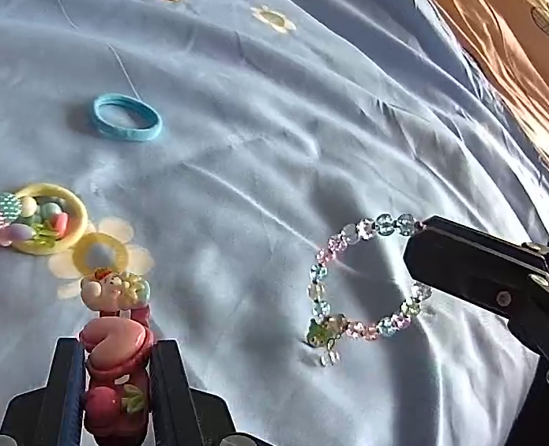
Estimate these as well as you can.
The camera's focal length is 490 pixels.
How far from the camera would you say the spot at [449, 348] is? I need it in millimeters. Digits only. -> 265
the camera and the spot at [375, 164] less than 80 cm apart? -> yes
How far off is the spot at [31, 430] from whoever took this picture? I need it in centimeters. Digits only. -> 7.6
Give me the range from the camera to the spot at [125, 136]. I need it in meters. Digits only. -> 0.248
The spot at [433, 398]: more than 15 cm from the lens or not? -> yes
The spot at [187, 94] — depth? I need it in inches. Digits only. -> 11.4
